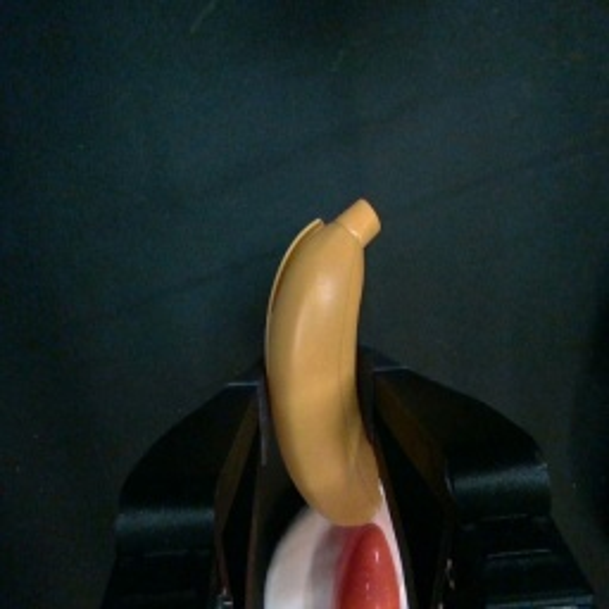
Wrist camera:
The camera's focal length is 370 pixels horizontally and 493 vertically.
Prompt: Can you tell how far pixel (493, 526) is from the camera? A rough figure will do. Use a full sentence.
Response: Relative to the camera, pixel (493, 526) sits at a depth of 71 mm.

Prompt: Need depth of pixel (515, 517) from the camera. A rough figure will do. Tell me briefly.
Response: The z-distance from the camera to pixel (515, 517) is 72 mm.

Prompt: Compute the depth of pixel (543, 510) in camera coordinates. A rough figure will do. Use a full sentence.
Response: Seen from the camera, pixel (543, 510) lies at a depth of 72 mm.

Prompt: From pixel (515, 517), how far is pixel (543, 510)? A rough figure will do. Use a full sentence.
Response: A straight line from pixel (515, 517) to pixel (543, 510) would be 6 mm long.

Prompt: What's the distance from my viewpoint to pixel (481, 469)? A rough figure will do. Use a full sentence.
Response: From the viewpoint of this photo, pixel (481, 469) is 72 mm away.

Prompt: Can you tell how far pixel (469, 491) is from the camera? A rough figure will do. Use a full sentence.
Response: In this image, the depth of pixel (469, 491) is roughly 71 mm.

